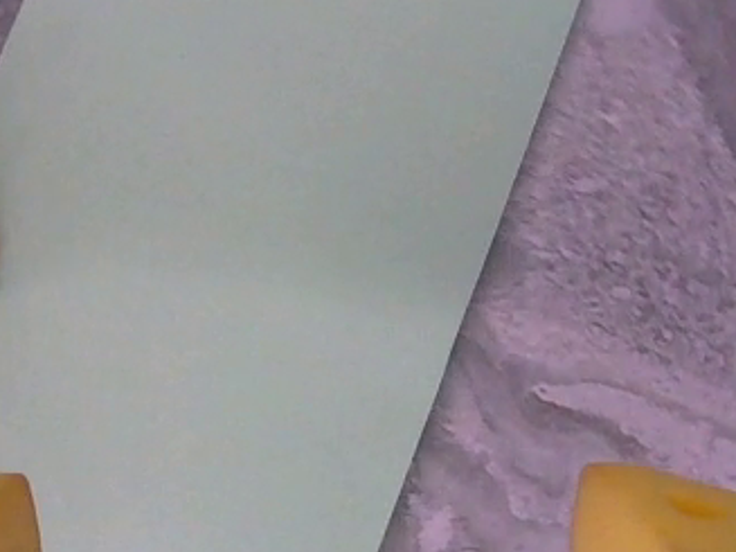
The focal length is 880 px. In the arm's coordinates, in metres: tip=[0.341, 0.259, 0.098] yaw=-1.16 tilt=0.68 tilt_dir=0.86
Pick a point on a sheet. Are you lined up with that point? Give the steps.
Sheet: pixel (273, 201)
Going straight down, the gripper lands at: (443, 426)
Error right in the picture ≈ -0.033 m
Error up in the picture ≈ 0.045 m
Picture right, in the arm's axes = (cos(yaw), sin(yaw)) = (cos(-1.16), sin(-1.16)) = (0.399, -0.917)
Picture up, in the arm's axes = (-sin(yaw), cos(yaw)) = (0.917, 0.399)
Move = error right · picture right + error up · picture up = -0.033 · (0.399, -0.917) + 0.045 · (0.917, 0.399) = (0.028, 0.048) m
Target = tip + move = (0.341, 0.259) + (0.028, 0.048) = (0.369, 0.307) m
Distance to move = √(0.028² + 0.048²) = 0.056 m
Lined up (within 0.02 m)? 0.056 ≥ 0.02, so no
